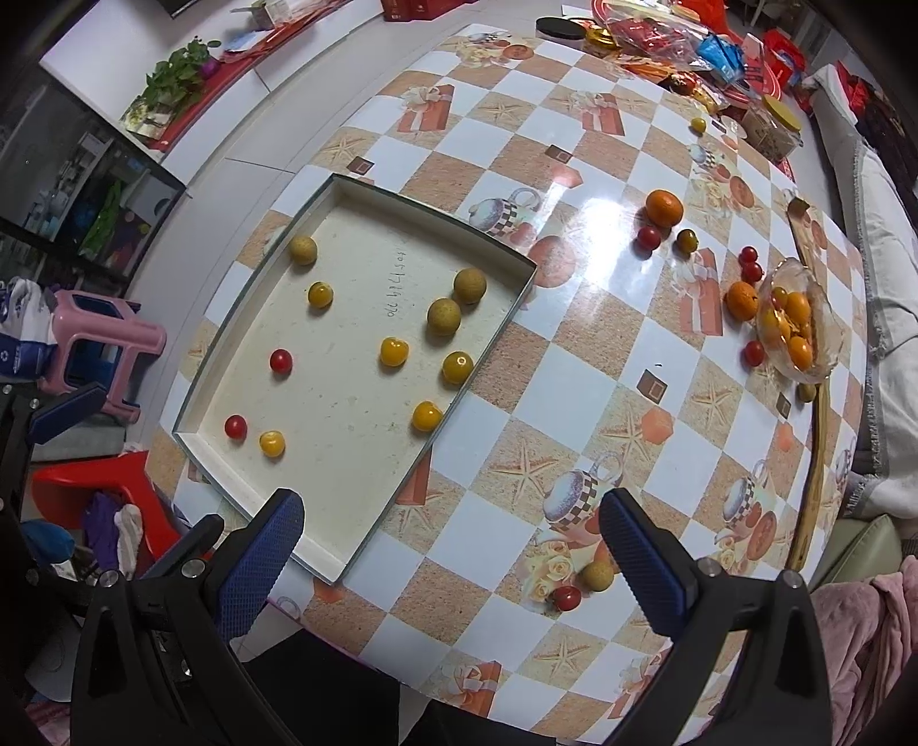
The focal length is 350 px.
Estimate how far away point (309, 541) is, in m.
0.266
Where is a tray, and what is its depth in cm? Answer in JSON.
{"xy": [390, 255], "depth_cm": 28.6}
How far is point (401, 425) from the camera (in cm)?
27.1
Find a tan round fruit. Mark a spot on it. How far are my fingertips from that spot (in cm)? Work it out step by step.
Where the fingertips would meet: at (453, 489), depth ≈ 12.9 cm
Tan round fruit: at (444, 317), depth ≈ 25.2 cm
Ahead = object depth - fingertip depth = 25.2 - 12.9 = 12.3 cm
Right of the fingertips ≈ -0.5 cm
Down from the fingertips ≈ -9.1 cm
Distance = √(ahead² + right² + down²) = √(12.3² + (-0.5)² + (-9.1)²) = 15.3 cm
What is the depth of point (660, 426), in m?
0.254
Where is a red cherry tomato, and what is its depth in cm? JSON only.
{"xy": [753, 353], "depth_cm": 23.5}
